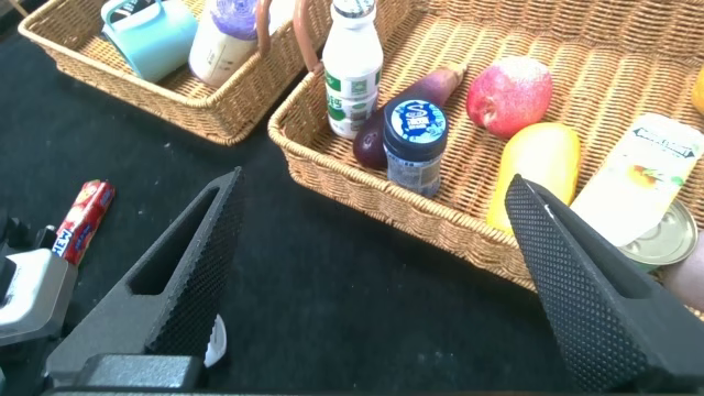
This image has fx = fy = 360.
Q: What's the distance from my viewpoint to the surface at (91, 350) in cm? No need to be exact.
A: 7 cm
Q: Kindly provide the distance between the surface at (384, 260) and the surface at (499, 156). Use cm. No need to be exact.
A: 15 cm
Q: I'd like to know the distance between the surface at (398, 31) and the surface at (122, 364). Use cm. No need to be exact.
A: 48 cm
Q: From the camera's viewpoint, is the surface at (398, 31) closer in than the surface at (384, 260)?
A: no
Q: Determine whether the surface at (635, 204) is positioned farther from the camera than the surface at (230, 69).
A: no
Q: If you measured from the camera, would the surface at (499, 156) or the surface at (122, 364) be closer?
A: the surface at (122, 364)
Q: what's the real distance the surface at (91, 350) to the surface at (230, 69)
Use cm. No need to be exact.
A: 38 cm
